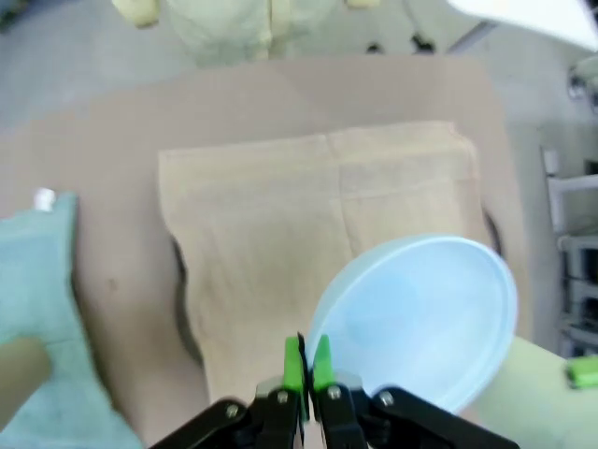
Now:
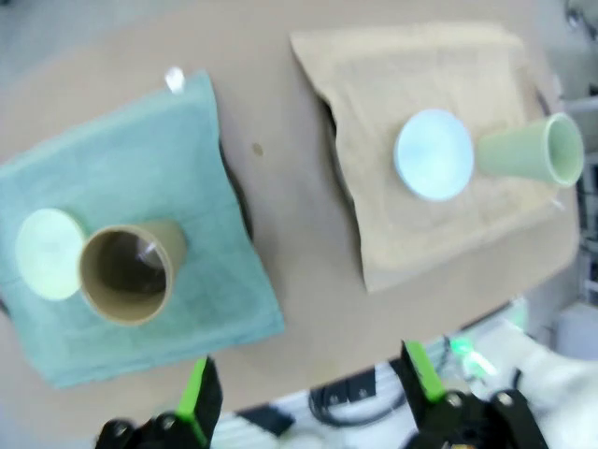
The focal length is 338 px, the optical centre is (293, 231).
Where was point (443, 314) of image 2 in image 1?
out of view
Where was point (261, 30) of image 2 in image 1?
[124, 146]
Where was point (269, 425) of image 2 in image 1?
out of view
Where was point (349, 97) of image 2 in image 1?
[213, 234]
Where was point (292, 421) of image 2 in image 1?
out of view
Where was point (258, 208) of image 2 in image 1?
[112, 345]
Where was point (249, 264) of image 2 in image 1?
[100, 399]
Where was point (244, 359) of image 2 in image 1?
out of view
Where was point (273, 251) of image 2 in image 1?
[128, 387]
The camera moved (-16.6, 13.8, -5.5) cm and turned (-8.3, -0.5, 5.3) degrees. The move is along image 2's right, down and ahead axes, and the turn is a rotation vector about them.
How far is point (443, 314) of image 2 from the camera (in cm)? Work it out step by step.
Same point in image 1: out of view, so can't triangulate
Depth ≈ 53.3 cm
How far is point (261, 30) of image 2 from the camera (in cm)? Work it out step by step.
Same point in image 1: (124, 146)
Lens distortion: too large to triangulate
Depth ≈ 40.2 cm
